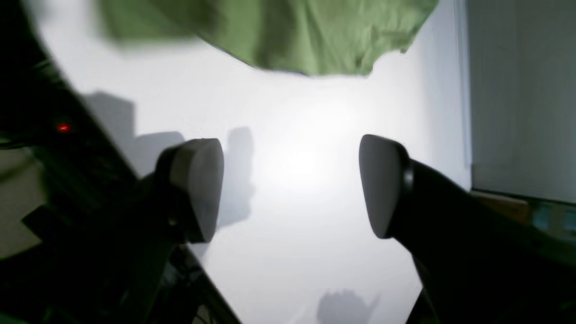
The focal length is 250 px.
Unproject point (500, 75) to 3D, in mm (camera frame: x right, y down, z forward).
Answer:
(547, -224, 631)

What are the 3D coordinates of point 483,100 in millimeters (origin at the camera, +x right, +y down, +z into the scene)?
(542, -172, 679)

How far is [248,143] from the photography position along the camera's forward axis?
0.233 metres

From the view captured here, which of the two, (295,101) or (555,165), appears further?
(555,165)

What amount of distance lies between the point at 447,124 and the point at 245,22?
610 mm

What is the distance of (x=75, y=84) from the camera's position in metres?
0.144

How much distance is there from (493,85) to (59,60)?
2.819ft

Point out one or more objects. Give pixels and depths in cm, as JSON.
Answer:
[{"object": "shirt", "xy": [292, 41], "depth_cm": 24.4}]

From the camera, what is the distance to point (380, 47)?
353 millimetres

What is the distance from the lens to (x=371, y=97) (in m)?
0.365

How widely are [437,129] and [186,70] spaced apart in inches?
23.20

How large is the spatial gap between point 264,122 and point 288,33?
89mm

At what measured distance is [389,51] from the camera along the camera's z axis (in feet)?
1.216

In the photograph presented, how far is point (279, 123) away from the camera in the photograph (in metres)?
0.255

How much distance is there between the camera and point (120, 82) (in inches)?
6.22

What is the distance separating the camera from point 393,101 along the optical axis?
0.410 meters

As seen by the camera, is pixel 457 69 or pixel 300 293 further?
pixel 457 69

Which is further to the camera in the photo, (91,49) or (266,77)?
(266,77)
